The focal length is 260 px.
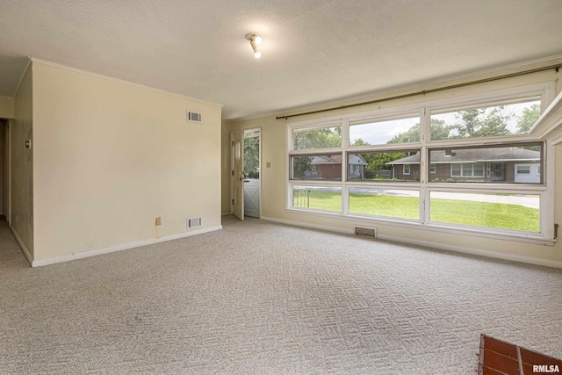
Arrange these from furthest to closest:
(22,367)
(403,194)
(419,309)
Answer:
1. (403,194)
2. (419,309)
3. (22,367)

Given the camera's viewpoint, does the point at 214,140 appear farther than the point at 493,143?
Yes

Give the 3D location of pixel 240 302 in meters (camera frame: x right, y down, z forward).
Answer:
(-0.35, 0.99, 2.21)

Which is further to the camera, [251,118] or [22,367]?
[251,118]

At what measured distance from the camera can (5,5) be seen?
1980 mm

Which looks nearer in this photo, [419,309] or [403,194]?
[419,309]

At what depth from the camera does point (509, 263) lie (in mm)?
3156

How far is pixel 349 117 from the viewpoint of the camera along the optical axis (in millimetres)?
4691

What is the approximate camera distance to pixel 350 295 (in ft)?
7.70

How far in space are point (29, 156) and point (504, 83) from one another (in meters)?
5.97

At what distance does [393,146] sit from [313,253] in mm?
2195

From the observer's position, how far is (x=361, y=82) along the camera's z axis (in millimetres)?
3734

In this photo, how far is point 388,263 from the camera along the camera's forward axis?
3.18 m

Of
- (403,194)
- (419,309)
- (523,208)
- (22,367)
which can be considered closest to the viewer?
(22,367)

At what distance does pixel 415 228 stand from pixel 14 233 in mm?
6586

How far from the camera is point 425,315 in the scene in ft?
6.63

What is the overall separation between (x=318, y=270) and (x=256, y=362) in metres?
1.51

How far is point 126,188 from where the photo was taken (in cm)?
373

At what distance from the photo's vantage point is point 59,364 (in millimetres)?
1502

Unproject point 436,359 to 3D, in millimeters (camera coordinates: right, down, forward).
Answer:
(934, 1032, 1550)

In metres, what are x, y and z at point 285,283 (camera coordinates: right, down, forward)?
(0.05, 0.96, 2.60)

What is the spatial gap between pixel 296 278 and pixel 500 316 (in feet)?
5.57

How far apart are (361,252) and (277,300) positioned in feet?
5.82
